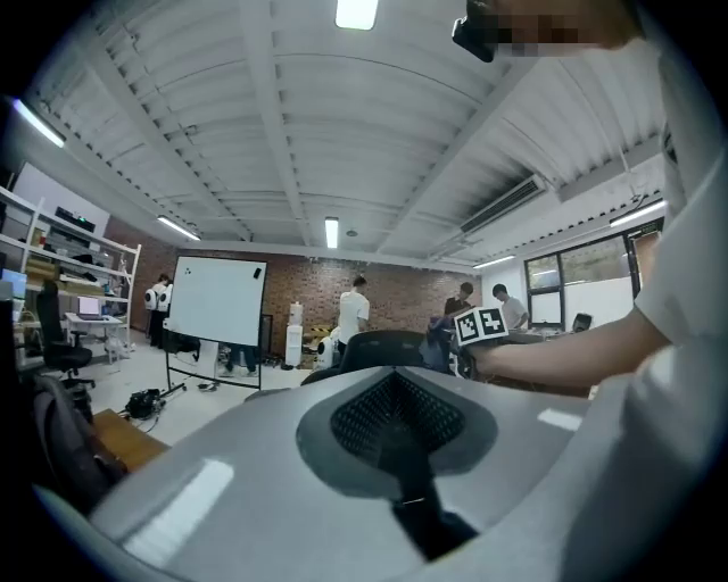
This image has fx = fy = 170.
[INFO] camera proximity the surface at <435, 418> vs the surface at <408, 389>: The surface at <435, 418>.
[INFO] the surface at <357, 424> z distance from camera: 2.9 inches.
[INFO] the surface at <344, 392> depth from viewpoint: 3.0 inches.
[INFO] distance from camera to the surface at <361, 384>: 3.3 inches.
[INFO] measured distance the surface at <435, 418> to the surface at <344, 392>: 1.9 inches.
[INFO] 3D distance between the surface at <414, 381> and the surface at <361, 384>: 1.2 inches.
[INFO] measured distance the surface at <408, 389> to the surface at <357, 424>: 1.4 inches.
